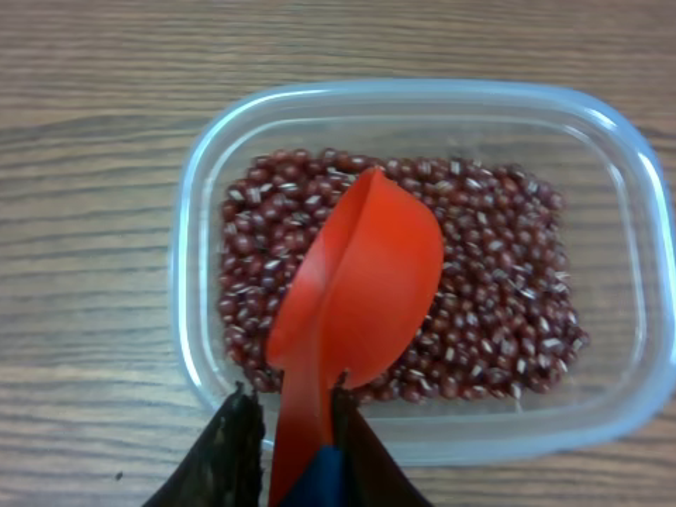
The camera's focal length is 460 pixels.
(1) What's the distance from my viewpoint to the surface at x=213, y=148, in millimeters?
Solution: 140 mm
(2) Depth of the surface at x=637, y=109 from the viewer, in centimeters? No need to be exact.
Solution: 24 cm
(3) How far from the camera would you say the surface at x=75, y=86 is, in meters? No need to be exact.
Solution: 0.21 m
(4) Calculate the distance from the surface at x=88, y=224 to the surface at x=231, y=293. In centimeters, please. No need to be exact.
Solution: 9 cm
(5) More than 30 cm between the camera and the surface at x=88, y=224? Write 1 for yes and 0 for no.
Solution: 0
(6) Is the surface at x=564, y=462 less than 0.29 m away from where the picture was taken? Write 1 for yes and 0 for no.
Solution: 1
